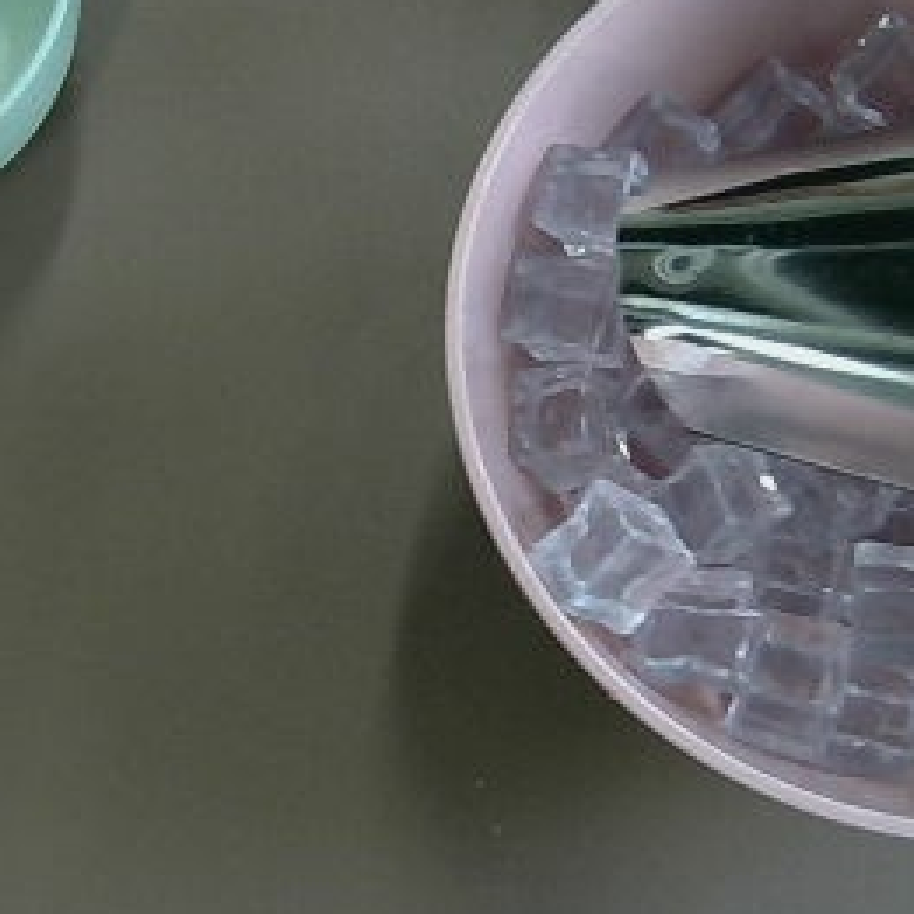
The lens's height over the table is 40.3 centimeters.
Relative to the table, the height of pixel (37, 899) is 0.0 centimeters.
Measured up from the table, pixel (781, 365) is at 8.7 centimeters.
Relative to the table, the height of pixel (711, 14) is 7.4 centimeters.
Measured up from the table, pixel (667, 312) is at 8.4 centimeters.
